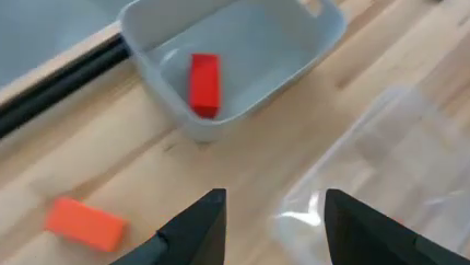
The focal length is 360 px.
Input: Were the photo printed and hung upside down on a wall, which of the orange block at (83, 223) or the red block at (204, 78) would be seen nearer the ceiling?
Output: the orange block
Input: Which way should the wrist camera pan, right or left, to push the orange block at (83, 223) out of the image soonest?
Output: right
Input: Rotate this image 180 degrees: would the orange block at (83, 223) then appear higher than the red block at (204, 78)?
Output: yes
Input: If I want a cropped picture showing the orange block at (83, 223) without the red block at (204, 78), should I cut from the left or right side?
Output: right
